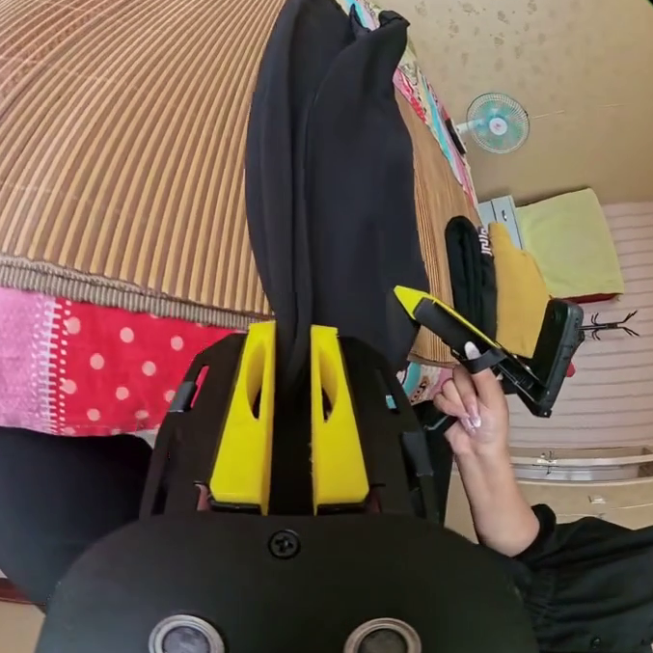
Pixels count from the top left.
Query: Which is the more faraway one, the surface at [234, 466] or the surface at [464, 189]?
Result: surface at [464, 189]
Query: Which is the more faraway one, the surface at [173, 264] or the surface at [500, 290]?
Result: surface at [500, 290]
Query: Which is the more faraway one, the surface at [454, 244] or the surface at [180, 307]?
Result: surface at [454, 244]
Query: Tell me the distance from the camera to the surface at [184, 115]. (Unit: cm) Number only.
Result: 16.2
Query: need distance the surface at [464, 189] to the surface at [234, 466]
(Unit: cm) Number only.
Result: 144.8
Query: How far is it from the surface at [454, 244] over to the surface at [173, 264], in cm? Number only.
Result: 75.3
